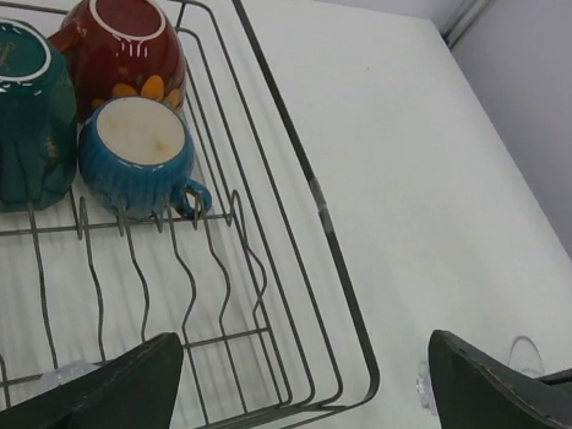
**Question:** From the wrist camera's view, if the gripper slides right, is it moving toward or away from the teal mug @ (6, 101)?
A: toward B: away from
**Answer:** B

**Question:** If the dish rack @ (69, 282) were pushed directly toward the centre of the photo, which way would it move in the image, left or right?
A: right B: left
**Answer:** A

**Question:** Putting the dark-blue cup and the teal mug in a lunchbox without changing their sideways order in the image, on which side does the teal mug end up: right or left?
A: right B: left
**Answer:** B

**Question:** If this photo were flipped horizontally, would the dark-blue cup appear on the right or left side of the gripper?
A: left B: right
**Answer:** B

